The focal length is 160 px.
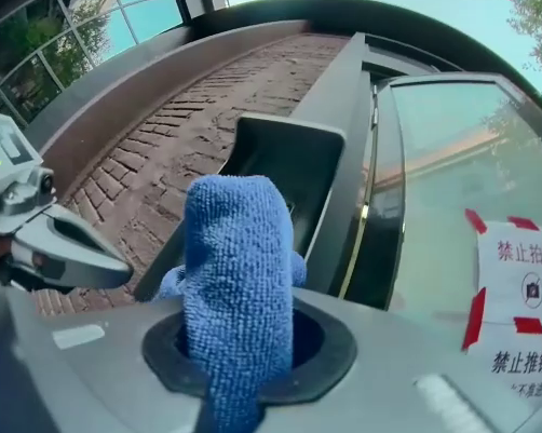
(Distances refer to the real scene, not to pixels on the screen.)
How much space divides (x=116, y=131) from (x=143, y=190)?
53.5 centimetres

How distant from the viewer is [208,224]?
0.064 meters

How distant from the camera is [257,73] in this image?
75.0cm

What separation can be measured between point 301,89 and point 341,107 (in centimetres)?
45.2

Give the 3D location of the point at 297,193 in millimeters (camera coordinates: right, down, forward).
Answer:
(29, -25, 178)

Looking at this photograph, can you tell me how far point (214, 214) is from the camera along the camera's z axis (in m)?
0.065

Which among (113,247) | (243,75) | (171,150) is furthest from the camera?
(243,75)

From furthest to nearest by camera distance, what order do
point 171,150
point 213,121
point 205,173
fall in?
point 213,121
point 171,150
point 205,173

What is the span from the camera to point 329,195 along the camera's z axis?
160 mm

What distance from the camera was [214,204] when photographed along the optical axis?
0.065 meters

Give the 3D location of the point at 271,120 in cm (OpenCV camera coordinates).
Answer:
(0.2, -10.8, 16.6)

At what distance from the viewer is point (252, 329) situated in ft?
0.188

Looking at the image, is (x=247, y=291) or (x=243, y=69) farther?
(x=243, y=69)

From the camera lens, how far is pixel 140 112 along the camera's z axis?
606 millimetres

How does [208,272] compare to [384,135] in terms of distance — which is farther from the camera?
[384,135]

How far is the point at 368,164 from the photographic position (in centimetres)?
44.2

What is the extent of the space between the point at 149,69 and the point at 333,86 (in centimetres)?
92.8

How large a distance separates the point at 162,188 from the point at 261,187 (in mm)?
443

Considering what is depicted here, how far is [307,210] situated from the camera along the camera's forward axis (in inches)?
6.69

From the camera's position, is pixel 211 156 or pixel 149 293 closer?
pixel 149 293

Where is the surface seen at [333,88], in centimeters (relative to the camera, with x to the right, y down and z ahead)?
(17.8, -34.4, 36.1)

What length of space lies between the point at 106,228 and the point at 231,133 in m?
0.492

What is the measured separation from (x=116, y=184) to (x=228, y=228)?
64.7 cm
